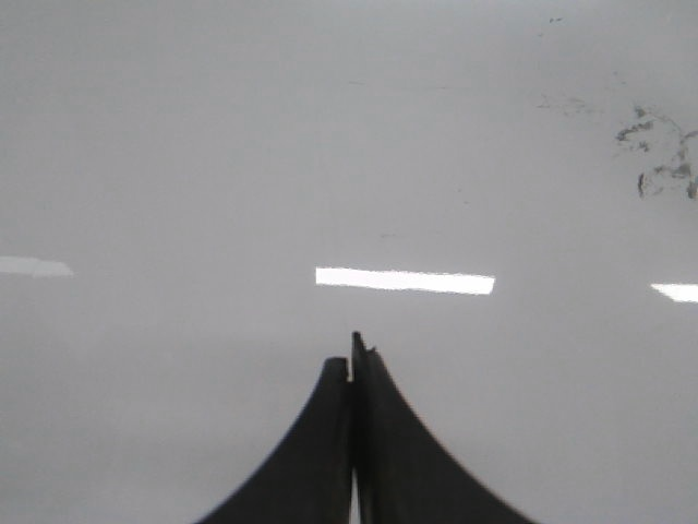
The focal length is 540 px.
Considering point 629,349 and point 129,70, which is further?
point 129,70

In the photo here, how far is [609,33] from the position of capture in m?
0.345

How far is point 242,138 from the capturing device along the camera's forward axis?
34.6 cm

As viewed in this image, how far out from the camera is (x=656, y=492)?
0.317m

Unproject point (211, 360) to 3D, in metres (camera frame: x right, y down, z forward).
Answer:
(-0.083, 0.068, 0.332)

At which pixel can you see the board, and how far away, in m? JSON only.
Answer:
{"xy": [405, 280], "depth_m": 0.333}

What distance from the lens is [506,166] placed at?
0.339m

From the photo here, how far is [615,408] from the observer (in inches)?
12.66

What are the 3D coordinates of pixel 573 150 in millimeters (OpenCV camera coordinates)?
(142, -62, 338)

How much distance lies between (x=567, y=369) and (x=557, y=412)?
0.026 meters

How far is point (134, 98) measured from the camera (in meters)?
0.352

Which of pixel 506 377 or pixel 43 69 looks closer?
pixel 506 377

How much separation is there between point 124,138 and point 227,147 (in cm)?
6.7

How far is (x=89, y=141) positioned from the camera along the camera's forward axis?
35.0 centimetres

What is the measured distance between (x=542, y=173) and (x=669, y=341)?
125 mm

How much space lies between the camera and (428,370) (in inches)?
12.89

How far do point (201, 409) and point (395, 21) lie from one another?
0.274 metres

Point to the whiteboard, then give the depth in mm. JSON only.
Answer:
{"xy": [219, 143], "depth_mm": 346}

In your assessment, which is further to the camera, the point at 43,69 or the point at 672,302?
the point at 43,69
